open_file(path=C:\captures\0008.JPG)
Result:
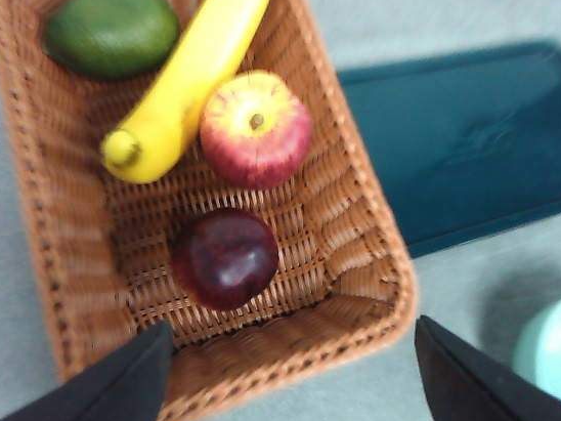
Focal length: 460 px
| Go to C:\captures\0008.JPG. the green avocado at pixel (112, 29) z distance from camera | 29.5 centimeters |
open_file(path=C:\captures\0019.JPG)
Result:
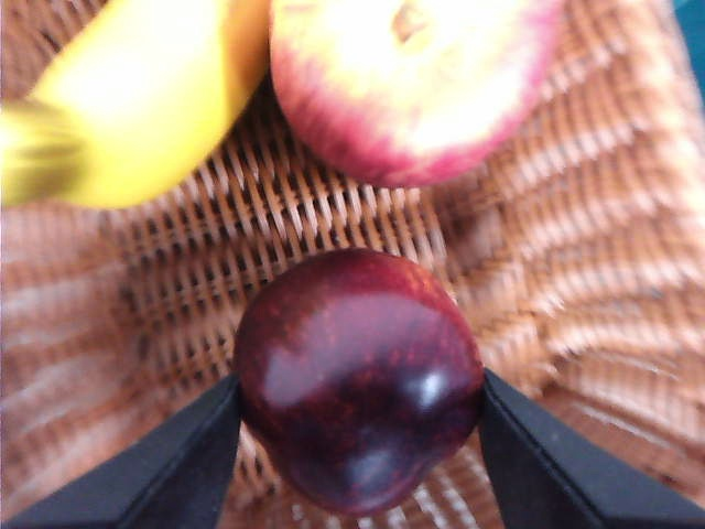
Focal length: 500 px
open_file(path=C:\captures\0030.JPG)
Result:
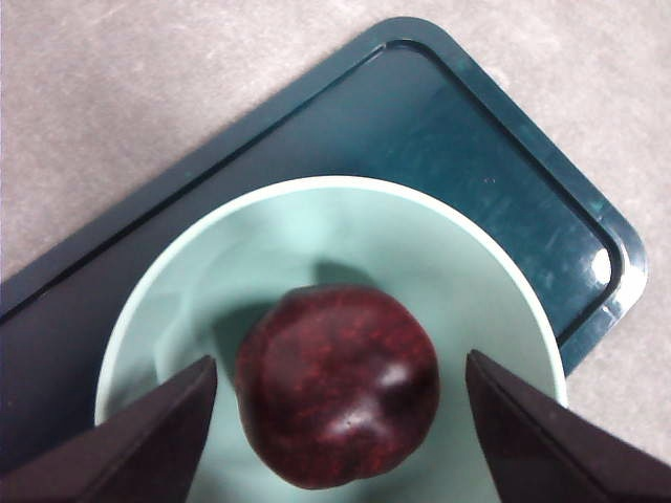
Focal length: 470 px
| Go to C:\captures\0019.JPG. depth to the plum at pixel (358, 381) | 10.2 centimeters |
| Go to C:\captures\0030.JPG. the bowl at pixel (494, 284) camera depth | 14.3 centimeters |
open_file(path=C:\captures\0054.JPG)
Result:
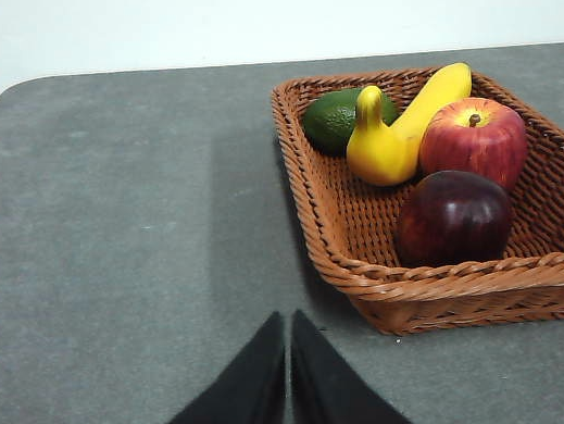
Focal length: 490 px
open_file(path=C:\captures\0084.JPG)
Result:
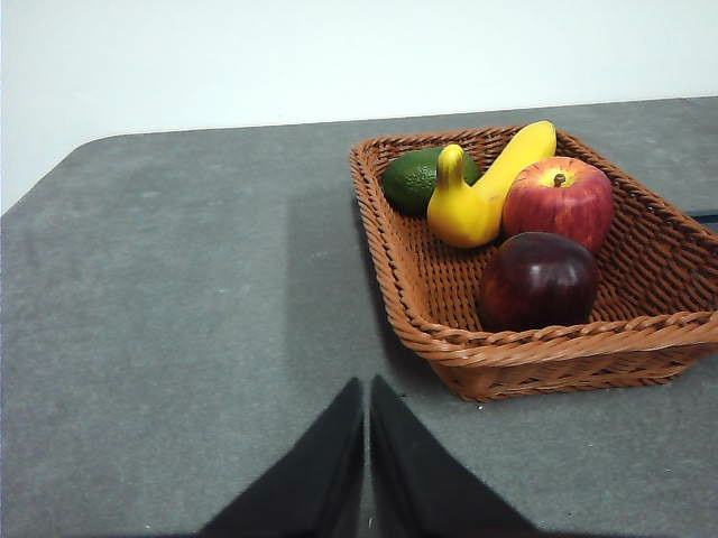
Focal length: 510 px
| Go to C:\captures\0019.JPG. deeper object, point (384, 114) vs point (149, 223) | point (149, 223) |
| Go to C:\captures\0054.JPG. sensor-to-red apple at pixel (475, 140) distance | 31.8 centimeters |
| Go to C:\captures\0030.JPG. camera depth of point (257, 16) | 21.8 centimeters |
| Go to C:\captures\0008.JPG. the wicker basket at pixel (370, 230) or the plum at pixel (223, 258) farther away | the wicker basket |
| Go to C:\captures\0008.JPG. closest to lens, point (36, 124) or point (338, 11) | point (36, 124) |
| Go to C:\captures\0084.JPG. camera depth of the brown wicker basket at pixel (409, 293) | 25.2 centimeters |
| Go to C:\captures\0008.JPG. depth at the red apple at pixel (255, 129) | 27.4 centimeters |
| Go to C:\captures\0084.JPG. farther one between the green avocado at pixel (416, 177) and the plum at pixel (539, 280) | the green avocado |
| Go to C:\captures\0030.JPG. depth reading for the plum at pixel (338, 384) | 11.9 centimeters |
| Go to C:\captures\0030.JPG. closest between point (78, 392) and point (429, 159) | point (78, 392) |
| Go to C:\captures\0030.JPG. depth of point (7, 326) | 17.1 centimeters |
